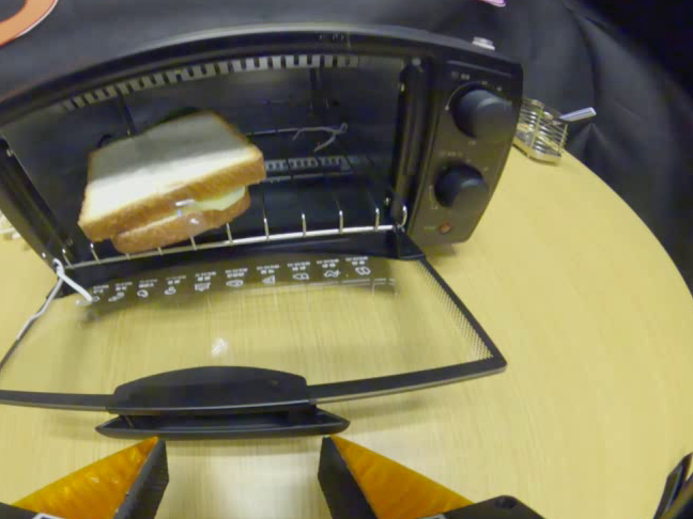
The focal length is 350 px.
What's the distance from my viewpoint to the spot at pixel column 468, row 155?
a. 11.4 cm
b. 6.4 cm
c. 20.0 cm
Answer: c
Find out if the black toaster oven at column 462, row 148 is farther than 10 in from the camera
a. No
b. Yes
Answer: a
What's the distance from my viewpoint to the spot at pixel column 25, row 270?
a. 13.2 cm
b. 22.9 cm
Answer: b
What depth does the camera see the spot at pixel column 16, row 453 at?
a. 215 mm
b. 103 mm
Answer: b
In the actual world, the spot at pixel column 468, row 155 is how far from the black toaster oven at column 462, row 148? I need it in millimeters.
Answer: 7 mm.
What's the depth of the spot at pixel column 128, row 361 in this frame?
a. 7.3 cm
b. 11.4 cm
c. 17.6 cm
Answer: c
